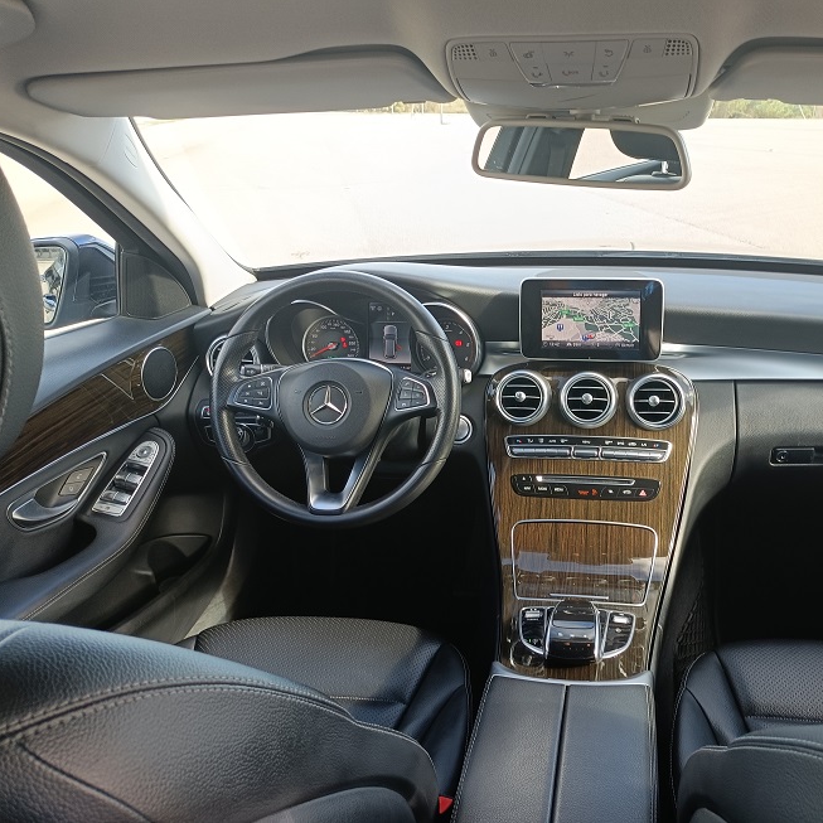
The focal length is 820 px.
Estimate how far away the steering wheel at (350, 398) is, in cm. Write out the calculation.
Edges: (335, 270), (335, 526)
Real size ≈ 37.8 cm
Size in the image = 526 - 270 = 256 px
Distance = focal length · real size / size in the image = 820 · 37.8 / 256 = 121.1 cm
